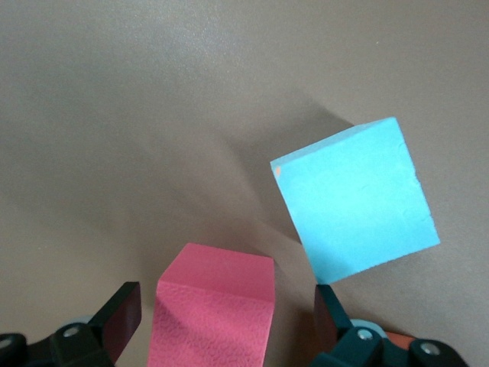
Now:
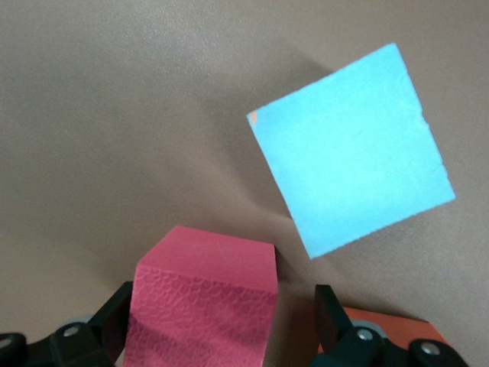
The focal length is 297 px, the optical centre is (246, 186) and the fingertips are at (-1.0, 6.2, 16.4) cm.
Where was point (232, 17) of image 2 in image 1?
[257, 69]
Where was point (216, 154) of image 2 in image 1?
[238, 185]
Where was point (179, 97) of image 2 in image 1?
[208, 134]
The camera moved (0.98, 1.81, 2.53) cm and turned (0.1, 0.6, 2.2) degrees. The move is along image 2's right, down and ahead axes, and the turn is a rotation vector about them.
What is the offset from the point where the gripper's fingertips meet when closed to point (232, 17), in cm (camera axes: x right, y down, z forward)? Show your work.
Match in image 1: (257, 69)
Lens distortion: small
Without the rotation = (257, 69) rotated by (-0.1, -0.6, -2.2) degrees = (249, 69)
Shift in y = 69 - 17 = 52 px
Pixels from centre = 69 - 186 = -117 px
Depth = (focal length * move down - pixels from centre * move ahead) / shift = (297 * 1.81 - (-117) * 2.53) / 52 = (537.57 - (-296.01)) / 52 = 833.58 / 52 = 16.0 cm
Right of the camera = (x - centre x) * depth / focal length = (232 - 246) * 16.0 / 297 = -0.8 cm
Down from the camera = (y - centre y) * depth / focal length = (17 - 186) * 16.0 / 297 = -9.1 cm
Offset = (right, down, depth) - fingertips = (-0.8, -9.1, 16.0) - (-1.0, 6.2, 16.4) = (0.2, -15.3, -0.4) cm
Is that point where the fingertips would close? no
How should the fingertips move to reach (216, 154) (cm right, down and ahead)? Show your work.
Match in image 1: (238, 185)
Lens distortion: small
Without the rotation = (238, 185) rotated by (-0.1, -0.6, -2.2) degrees = (235, 186)
Shift in y = 186 - 154 = 32 px
Pixels from centre = 186 - 186 = 0 px
Depth = (focal length * move down - pixels from centre * move ahead) / shift = (297 * 1.81 - 0 * 2.53) / 32 = (537.57 - 0) / 32 = 537.57 / 32 = 16.8 cm
Right of the camera = (x - centre x) * depth / focal length = (216 - 246) * 16.8 / 297 = -1.7 cm
Down from the camera = (y - centre y) * depth / focal length = (154 - 186) * 16.8 / 297 = -1.8 cm
Offset = (right, down, depth) - fingertips = (-1.7, -1.8, 16.8) - (-1.0, 6.2, 16.4) = (-0.7, -8.0, 0.4) cm
Is that point where the fingertips would close? no
